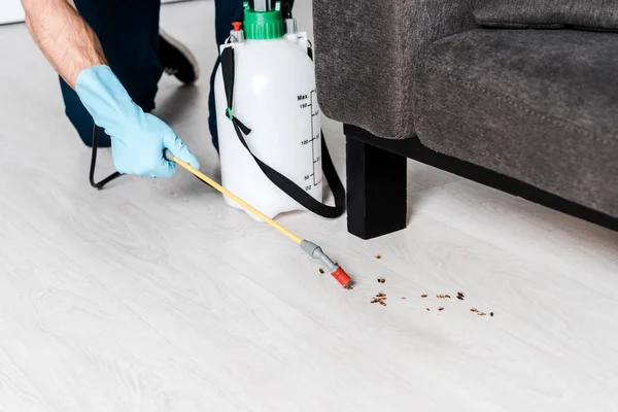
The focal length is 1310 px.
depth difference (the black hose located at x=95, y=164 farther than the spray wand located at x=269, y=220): 0.39 meters.
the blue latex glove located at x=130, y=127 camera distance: 2.17 meters.
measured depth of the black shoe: 3.09 meters.
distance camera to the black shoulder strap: 2.20 meters.
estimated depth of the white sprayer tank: 2.20 meters.
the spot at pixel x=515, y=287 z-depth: 2.02 meters.
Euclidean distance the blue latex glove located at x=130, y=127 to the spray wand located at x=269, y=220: 0.28 meters.
